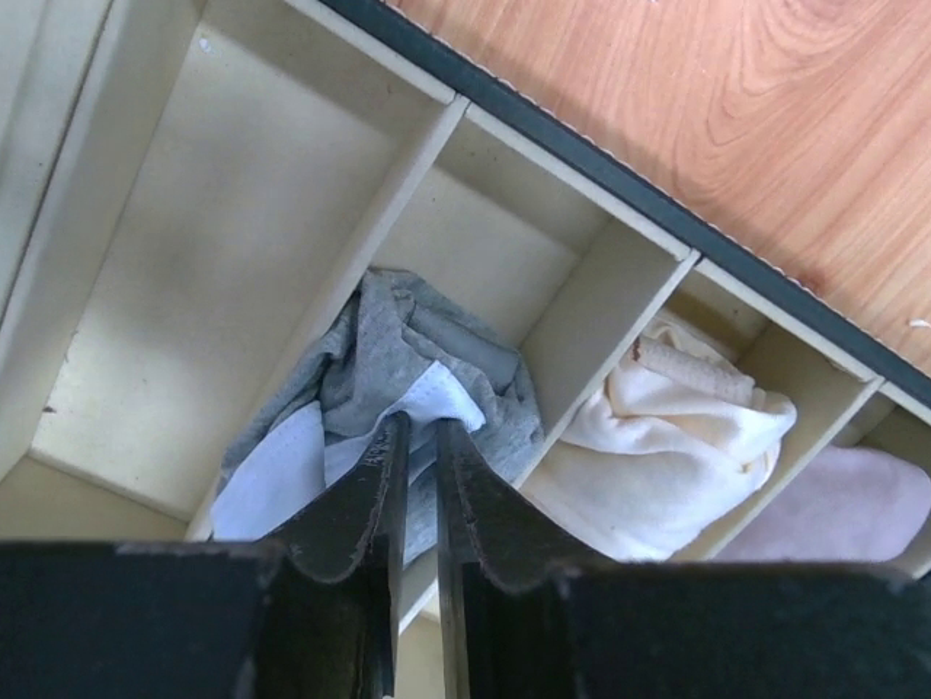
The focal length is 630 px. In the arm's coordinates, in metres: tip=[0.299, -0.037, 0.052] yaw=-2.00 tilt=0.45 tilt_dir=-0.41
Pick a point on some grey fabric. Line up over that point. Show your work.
Grey fabric: at (402, 328)
Where the gripper would land: (425, 354)
Error right in the picture ≈ -0.005 m
Error up in the picture ≈ 0.027 m
Picture right, in the arm's axes = (cos(yaw), sin(yaw)) = (cos(-2.00), sin(-2.00)) = (-0.416, -0.909)
Picture up, in the arm's axes = (-sin(yaw), cos(yaw)) = (0.909, -0.416)
Move = error right * picture right + error up * picture up = -0.005 * (-0.416, -0.909) + 0.027 * (0.909, -0.416) = (0.027, -0.007) m
Target = tip + move = (0.299, -0.037) + (0.027, -0.007) = (0.326, -0.044) m
Length of the move = sqrt(0.027^2 + (-0.007)^2) = 0.028 m
Lined up to begin with (within 0.02 m)? 0.028 >= 0.02, so no
